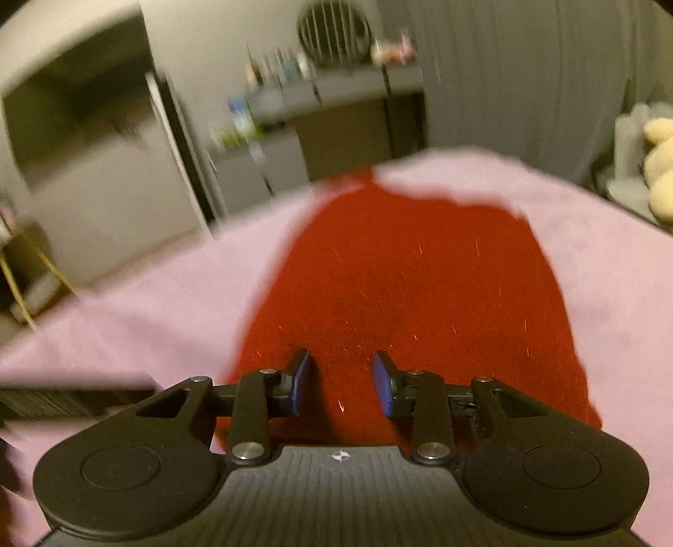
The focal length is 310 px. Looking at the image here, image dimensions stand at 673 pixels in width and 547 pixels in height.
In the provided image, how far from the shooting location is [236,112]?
1.34 meters

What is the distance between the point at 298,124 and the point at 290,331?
5.410ft

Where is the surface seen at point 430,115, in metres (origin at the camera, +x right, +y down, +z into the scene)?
(0.477, -0.911, 1.479)

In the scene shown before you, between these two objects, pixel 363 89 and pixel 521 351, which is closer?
pixel 521 351

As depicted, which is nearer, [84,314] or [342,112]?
[84,314]

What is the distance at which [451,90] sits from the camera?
1263mm

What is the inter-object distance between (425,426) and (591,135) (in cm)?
122.4

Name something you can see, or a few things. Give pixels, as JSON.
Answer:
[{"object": "red garment", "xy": [404, 295]}]

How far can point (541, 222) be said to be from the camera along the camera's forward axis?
336mm

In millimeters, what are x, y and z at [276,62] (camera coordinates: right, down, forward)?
(-321, -1087, 1246)

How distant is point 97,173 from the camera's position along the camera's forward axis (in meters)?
1.25

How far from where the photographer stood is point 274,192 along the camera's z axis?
52.70 inches

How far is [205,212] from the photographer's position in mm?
1394

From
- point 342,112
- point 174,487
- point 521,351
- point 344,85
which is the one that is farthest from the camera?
point 342,112

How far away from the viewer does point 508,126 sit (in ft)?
3.53

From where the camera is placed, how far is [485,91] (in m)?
1.08

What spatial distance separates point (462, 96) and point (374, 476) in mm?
1589

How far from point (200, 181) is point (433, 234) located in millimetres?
1392
